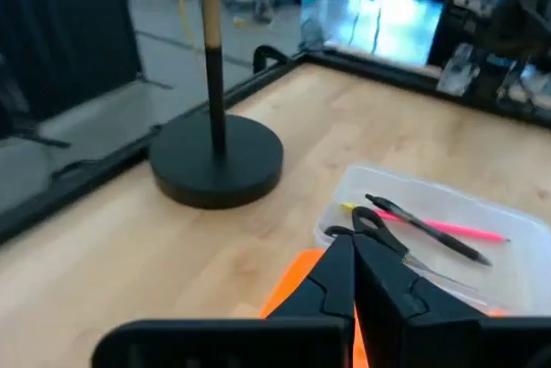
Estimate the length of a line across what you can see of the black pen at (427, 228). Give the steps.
True size ≈ 14.2 cm
Endpoints: (367, 194), (491, 265)
Apparent size = sqrt((491 - 367)^2 + (265 - 194)^2) = 143 px
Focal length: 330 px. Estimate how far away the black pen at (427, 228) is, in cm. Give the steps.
Depth = focal length * true size / apparent size = 330 * 14.2 / 143 = 32.8 cm
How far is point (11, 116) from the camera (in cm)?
159.8
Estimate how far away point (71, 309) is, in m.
0.260
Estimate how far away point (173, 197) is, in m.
0.351
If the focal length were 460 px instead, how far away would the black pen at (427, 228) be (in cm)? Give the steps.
Depth = focal length * true size / apparent size = 460 * 14.2 / 143 = 45.7 cm
